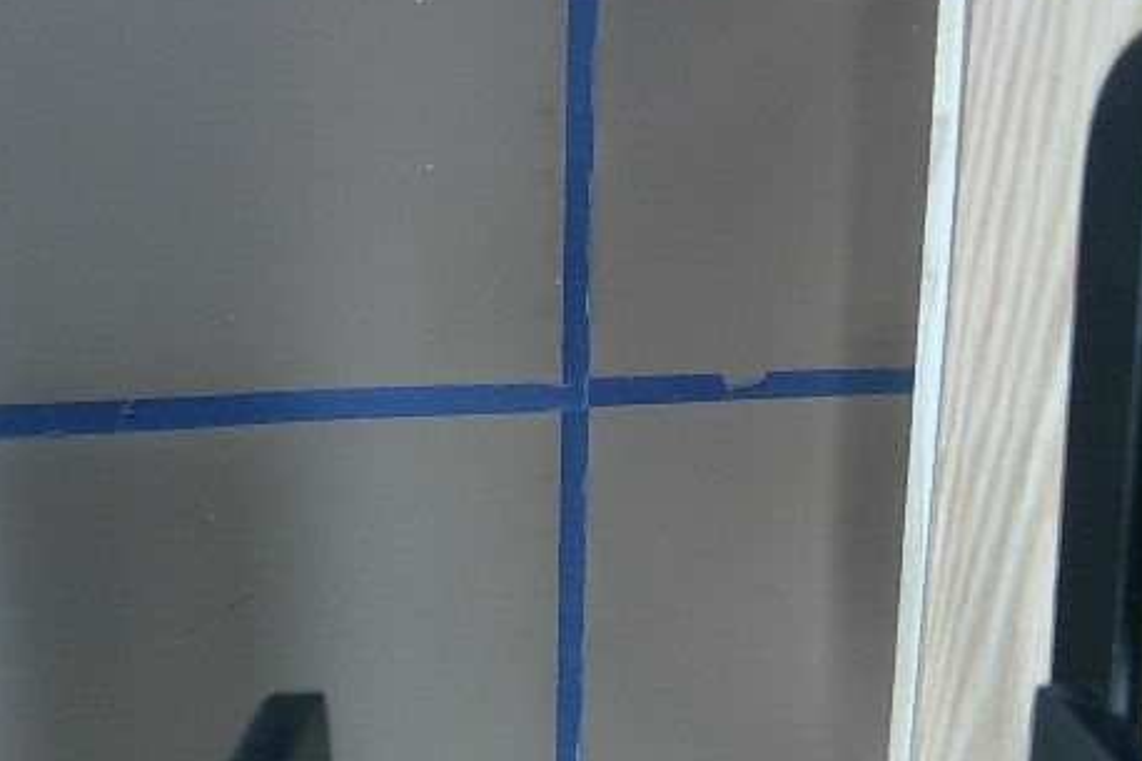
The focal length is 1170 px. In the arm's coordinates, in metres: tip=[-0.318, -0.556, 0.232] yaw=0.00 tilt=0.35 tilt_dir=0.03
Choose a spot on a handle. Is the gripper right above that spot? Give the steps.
Handle: at (1135, 345)
Where the gripper would land: (403, 434)
Offset right in the picture: about 0.046 m
Offset up in the picture: about 0.053 m
Picture right, in the arm's axes = (cos(yaw), sin(yaw)) = (cos(0.00), sin(0.00)) = (1.000, 0.000)
Picture up, in the arm's axes = (-sin(yaw), cos(yaw)) = (0.000, 1.000)
Move = offset right * picture right + offset up * picture up = 0.046 * (1.000, 0.000) + 0.053 * (0.000, 1.000) = (0.046, 0.053) m
Goal = tip + move = (-0.318, -0.556) + (0.046, 0.053) = (-0.272, -0.503) m
Distance to move = sqrt(0.046^2 + 0.053^2) = 0.070 m
Lined up (within 0.02 m)? 0.070 >= 0.02, so no
